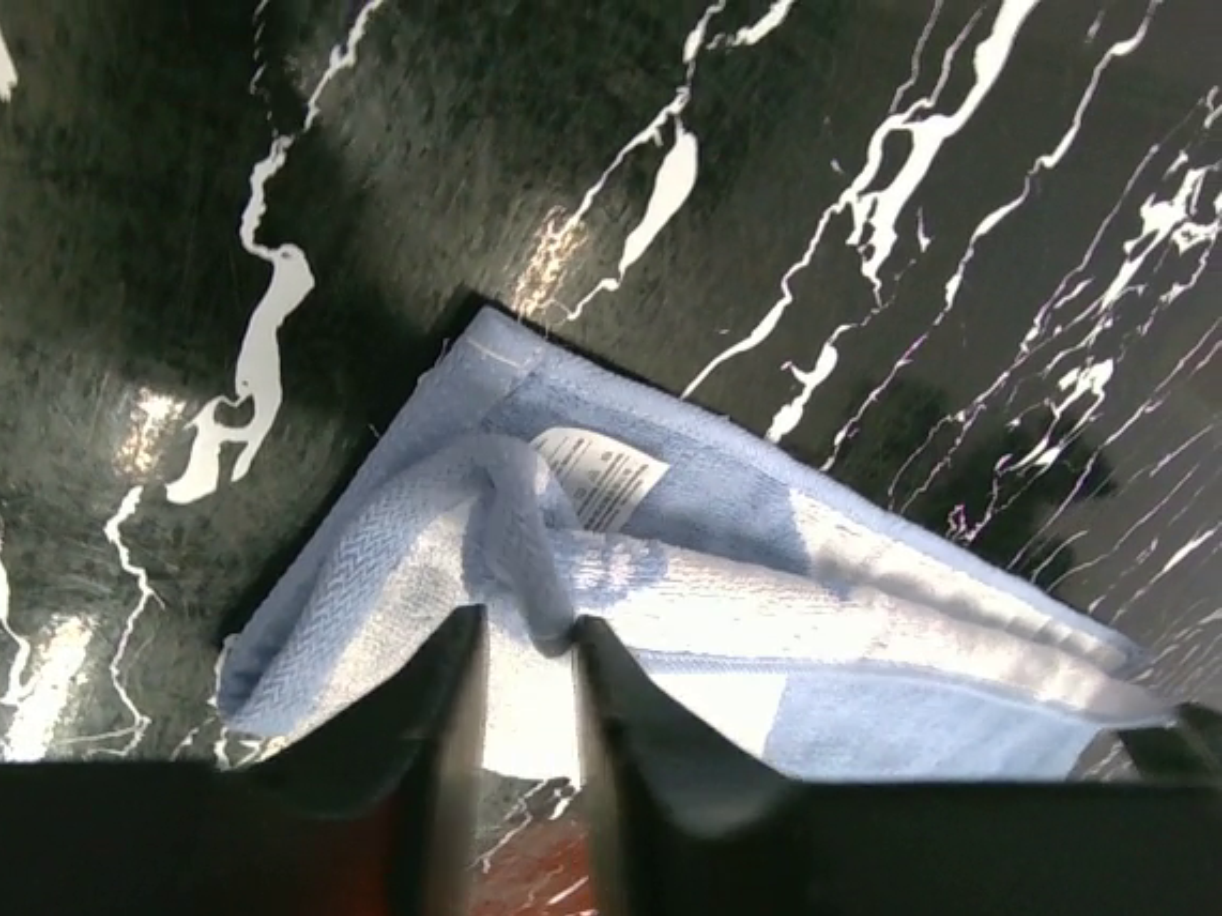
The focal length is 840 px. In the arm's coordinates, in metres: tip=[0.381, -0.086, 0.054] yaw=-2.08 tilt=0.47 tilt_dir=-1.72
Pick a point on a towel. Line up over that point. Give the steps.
Towel: pixel (540, 486)
Where the gripper would land: (470, 532)
Offset right in the image ≈ 0.015 m
Offset up in the image ≈ 0.006 m
Image right, in the arm's axes = (cos(yaw), sin(yaw)) = (cos(-2.08), sin(-2.08)) = (-0.487, -0.873)
Image up, in the arm's axes = (-sin(yaw), cos(yaw)) = (0.873, -0.487)
Move = offset right * image right + offset up * image up = 0.015 * (-0.487, -0.873) + 0.006 * (0.873, -0.487) = (-0.002, -0.016) m
New position = tip + move = (0.381, -0.086) + (-0.002, -0.016) = (0.379, -0.102) m
Length of the move = sqrt((-0.002)^2 + (-0.016)^2) = 0.016 m
Lined up before moving (within 0.02 m)? 0.016 < 0.02, so yes
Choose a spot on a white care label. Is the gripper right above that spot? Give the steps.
White care label: pixel (606, 476)
Where the gripper would land: (470, 532)
Offset right in the image ≈ 0.035 m
Offset up in the image ≈ -0.002 m
Image right, in the arm's axes = (cos(yaw), sin(yaw)) = (cos(-2.08), sin(-2.08)) = (-0.487, -0.873)
Image up, in the arm's axes = (-sin(yaw), cos(yaw)) = (0.873, -0.487)
Move = offset right * image right + offset up * image up = 0.035 * (-0.487, -0.873) + (-0.002) * (0.873, -0.487) = (-0.019, -0.030) m
New position = tip + move = (0.381, -0.086) + (-0.019, -0.030) = (0.362, -0.116) m
Length of the move = sqrt((-0.019)^2 + (-0.030)^2) = 0.036 m
Lined up (within 0.02 m)? 0.036 >= 0.02, so no
